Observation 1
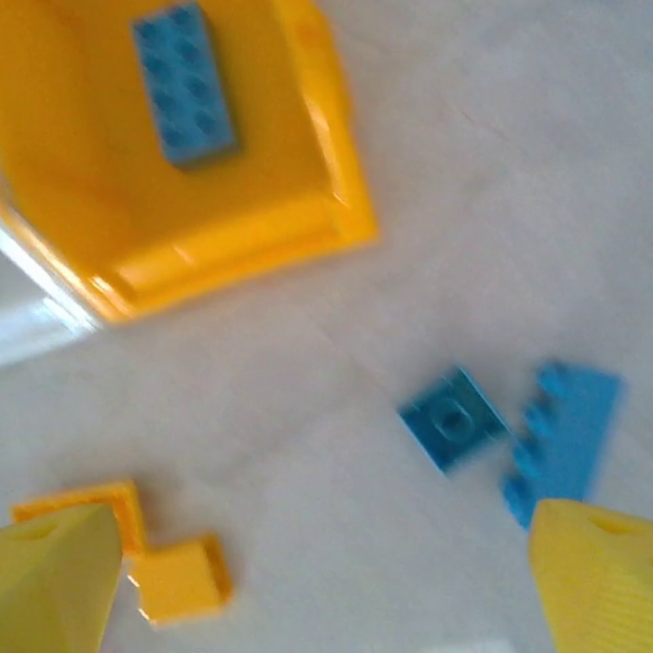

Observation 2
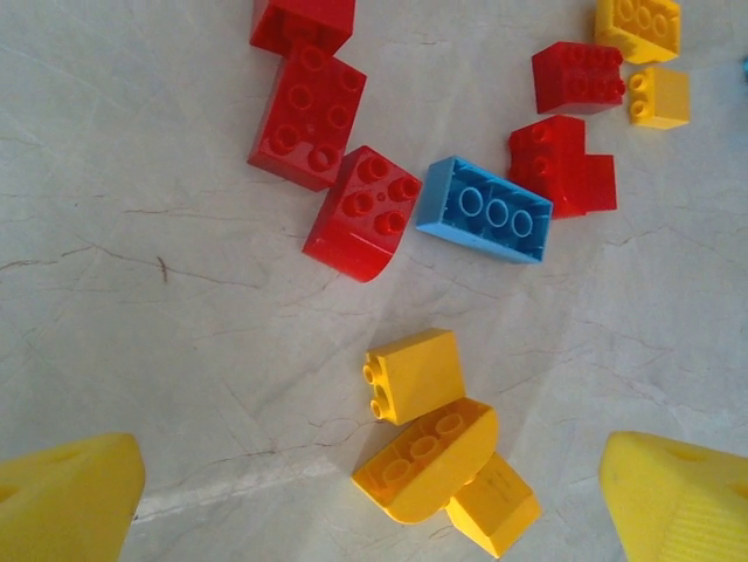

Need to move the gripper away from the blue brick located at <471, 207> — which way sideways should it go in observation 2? left
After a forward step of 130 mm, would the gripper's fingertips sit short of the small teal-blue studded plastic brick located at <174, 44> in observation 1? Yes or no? yes
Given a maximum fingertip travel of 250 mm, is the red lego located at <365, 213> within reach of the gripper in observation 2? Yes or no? yes
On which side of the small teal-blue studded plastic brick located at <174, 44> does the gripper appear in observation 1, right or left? right
